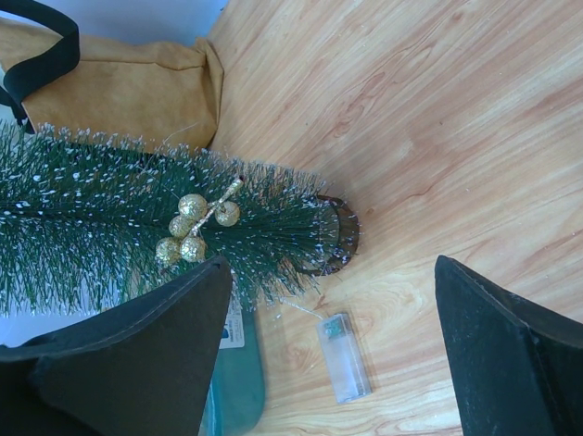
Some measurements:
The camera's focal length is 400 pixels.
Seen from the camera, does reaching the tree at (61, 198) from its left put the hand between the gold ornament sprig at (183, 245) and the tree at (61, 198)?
no
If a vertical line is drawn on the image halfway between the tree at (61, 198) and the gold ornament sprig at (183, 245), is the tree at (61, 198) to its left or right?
left
